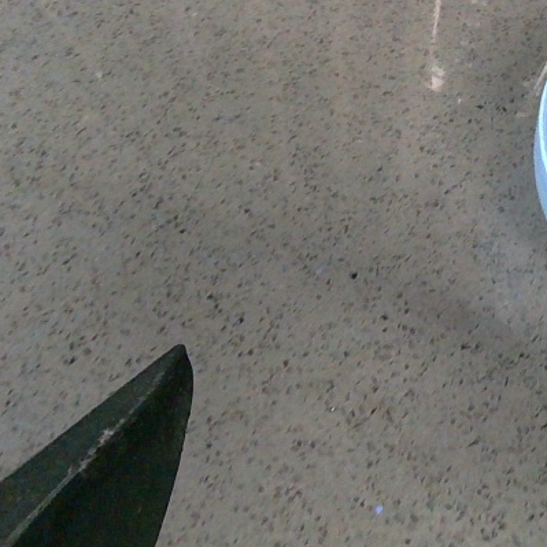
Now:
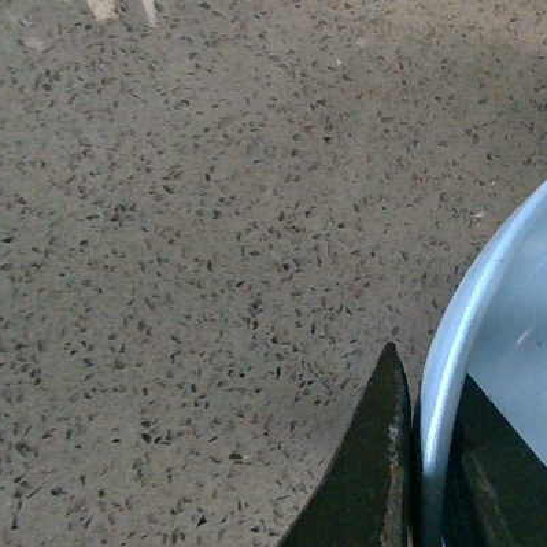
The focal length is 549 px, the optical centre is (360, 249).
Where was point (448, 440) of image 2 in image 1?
on the gripper
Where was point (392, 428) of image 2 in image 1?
on the gripper
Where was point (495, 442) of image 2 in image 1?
on the gripper
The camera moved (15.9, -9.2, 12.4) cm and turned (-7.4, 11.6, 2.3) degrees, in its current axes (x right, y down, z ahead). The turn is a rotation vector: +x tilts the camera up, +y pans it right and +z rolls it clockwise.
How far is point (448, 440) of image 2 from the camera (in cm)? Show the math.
In image 1: it moves with the camera, so can't triangulate
Depth ≈ 7.5 cm
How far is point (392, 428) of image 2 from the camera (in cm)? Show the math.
In image 1: it moves with the camera, so can't triangulate
Depth ≈ 7.5 cm
